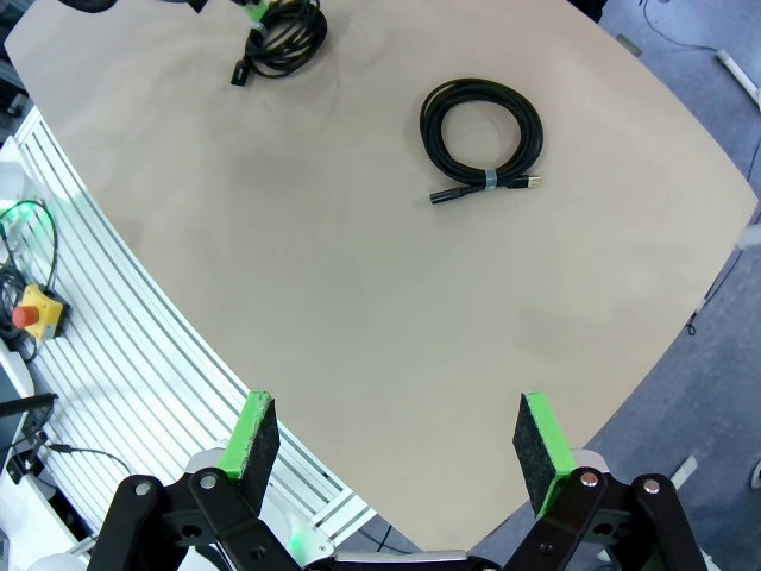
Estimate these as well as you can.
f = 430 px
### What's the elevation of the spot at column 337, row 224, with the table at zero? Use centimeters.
0.0 centimetres.

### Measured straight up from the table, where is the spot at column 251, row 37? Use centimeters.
2.1 centimetres.

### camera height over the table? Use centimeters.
43.0 centimetres.

